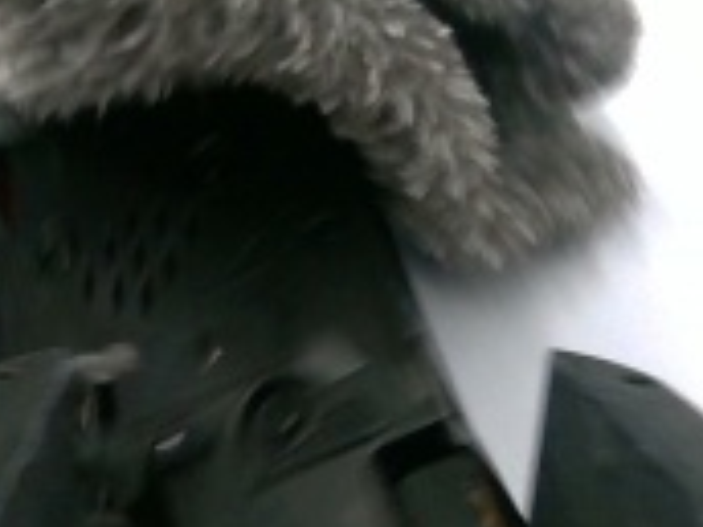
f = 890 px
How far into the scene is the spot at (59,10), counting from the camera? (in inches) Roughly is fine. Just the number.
5
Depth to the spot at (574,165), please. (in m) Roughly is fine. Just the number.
0.18
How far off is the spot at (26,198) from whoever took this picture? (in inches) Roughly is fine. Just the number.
5
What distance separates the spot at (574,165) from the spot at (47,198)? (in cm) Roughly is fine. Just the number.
10
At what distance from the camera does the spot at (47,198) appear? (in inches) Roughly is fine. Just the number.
5
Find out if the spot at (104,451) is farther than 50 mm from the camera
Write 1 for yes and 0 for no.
1
